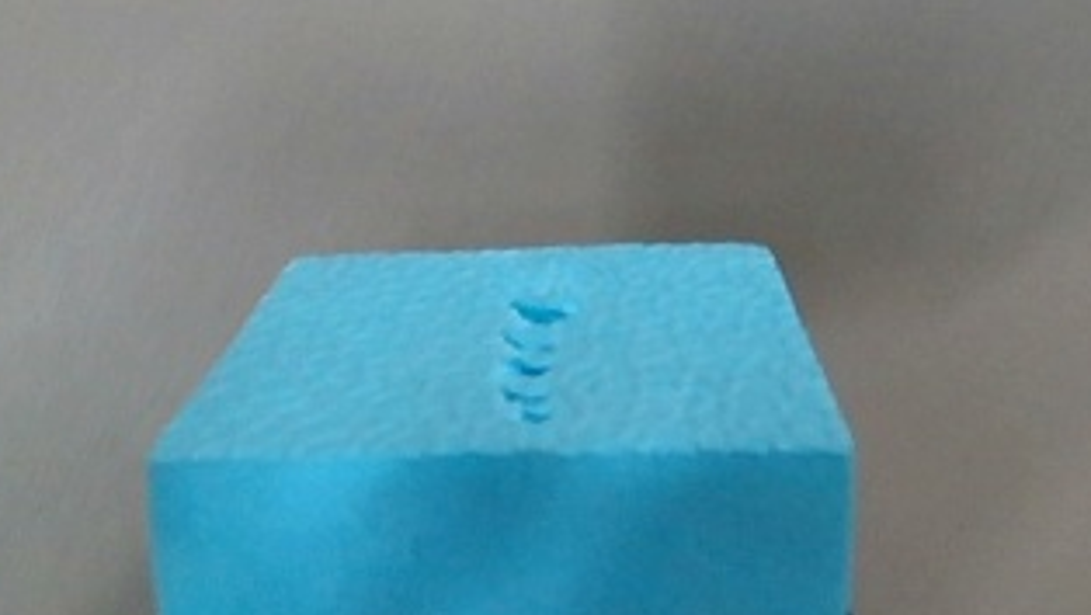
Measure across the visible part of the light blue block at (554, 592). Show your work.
True size ≈ 5.9 cm
Edges: (158, 592), (846, 592)
Size in pixels = 846 - 158 = 688 px
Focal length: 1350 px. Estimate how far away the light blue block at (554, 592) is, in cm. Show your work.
Depth = focal length * true size / size in pixels = 1350 * 5.9 / 688 = 11.6 cm
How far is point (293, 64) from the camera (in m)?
0.24
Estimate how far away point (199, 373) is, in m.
0.25
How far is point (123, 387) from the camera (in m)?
0.25
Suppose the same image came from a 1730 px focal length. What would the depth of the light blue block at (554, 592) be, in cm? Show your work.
Depth = focal length * true size / size in pixels = 1730 * 5.9 / 688 = 14.8 cm
